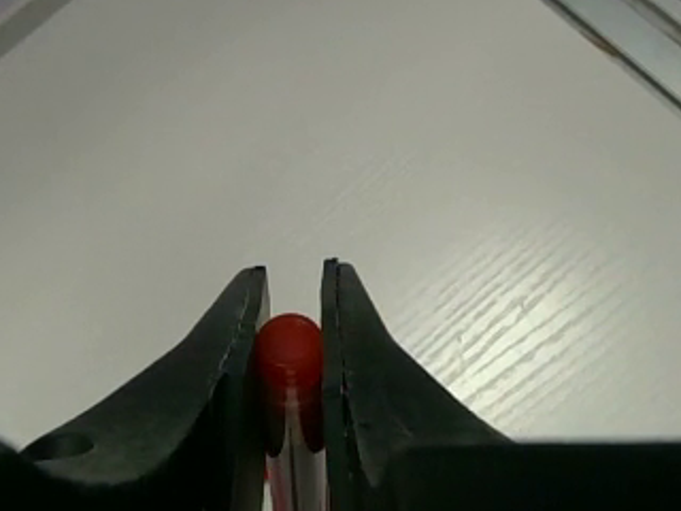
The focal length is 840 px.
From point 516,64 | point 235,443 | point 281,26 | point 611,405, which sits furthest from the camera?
point 281,26

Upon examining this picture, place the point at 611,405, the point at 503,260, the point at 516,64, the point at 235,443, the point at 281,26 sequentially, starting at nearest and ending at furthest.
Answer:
the point at 235,443
the point at 611,405
the point at 503,260
the point at 516,64
the point at 281,26

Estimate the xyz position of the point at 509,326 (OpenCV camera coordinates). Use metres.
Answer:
(0.070, 0.029, 0.357)

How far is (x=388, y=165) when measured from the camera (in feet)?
1.293

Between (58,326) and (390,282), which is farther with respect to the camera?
(58,326)

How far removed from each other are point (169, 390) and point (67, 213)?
362mm

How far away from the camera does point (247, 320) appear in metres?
0.116

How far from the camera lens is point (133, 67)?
17.76 inches

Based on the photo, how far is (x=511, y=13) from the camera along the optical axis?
1.322 ft

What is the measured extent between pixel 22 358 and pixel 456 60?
10.03 inches

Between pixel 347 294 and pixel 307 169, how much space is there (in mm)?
280

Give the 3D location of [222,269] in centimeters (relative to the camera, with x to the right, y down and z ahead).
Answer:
(-5.6, 0.6, 39.8)

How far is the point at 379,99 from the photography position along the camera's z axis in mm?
406

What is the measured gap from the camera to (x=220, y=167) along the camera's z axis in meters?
0.417

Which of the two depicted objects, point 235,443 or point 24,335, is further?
point 24,335

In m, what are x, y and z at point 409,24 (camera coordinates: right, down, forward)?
(0.035, -0.116, 0.416)

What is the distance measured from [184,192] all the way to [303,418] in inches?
11.75

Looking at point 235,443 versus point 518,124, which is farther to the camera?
point 518,124

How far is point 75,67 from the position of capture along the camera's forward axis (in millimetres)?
462

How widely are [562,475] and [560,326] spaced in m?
0.328

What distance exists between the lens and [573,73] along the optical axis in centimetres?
38.5

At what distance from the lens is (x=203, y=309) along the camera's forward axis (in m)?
0.394

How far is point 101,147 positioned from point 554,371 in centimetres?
25.4
